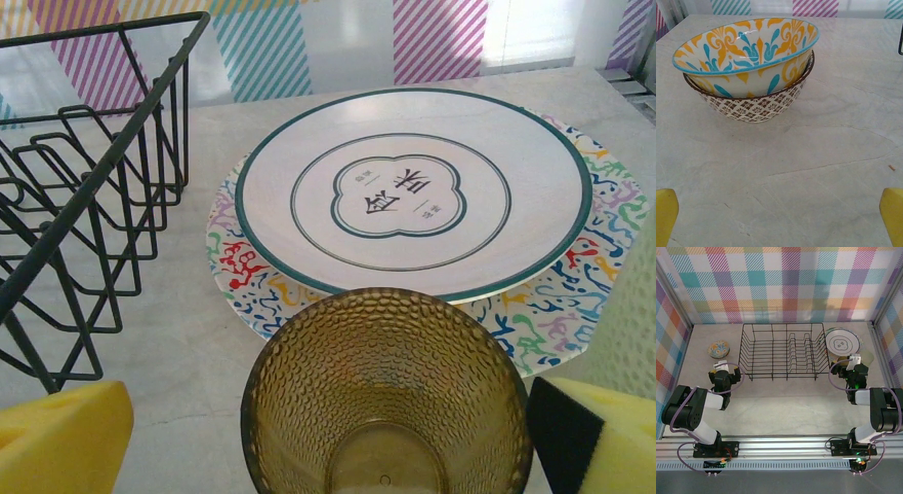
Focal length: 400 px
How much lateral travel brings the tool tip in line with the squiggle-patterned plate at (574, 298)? right: 11.3 centimetres
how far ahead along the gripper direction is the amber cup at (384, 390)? 4.2 centimetres
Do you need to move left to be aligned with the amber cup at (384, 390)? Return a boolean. false
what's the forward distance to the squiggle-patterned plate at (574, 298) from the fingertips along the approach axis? 8.7 centimetres
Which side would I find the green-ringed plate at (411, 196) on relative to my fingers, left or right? right
